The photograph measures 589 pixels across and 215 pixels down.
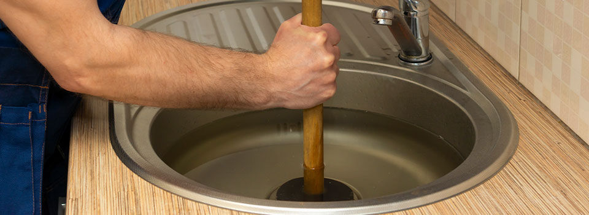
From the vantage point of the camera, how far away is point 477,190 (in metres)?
0.82

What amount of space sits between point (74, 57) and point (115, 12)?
297 mm

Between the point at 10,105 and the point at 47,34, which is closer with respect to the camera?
the point at 47,34

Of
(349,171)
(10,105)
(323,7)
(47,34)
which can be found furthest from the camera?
(323,7)

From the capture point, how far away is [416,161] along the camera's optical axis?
1.20m

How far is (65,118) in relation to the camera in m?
1.09

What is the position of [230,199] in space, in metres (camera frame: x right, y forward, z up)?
(-0.08, 0.82, -0.12)

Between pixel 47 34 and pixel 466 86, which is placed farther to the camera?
pixel 466 86

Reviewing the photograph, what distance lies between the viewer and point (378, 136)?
129cm

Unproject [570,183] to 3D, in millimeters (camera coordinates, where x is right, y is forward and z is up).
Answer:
(350, 817, -97)

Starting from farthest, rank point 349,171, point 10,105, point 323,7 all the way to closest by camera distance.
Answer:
1. point 323,7
2. point 349,171
3. point 10,105

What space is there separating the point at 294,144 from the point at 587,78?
1.97 ft

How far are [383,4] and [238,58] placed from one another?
590mm

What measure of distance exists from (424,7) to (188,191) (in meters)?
0.55

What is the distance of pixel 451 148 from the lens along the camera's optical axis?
1154mm

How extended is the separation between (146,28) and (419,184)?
68 cm

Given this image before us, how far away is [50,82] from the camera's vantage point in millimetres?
1022

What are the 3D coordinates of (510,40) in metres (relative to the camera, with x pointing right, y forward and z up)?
(0.37, 1.09, 0.11)

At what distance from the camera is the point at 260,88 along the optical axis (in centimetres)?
99

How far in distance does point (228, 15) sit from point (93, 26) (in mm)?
664

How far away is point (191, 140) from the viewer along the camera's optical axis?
1.28 meters

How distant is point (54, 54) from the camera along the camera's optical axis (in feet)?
2.73

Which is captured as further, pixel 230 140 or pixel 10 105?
pixel 230 140
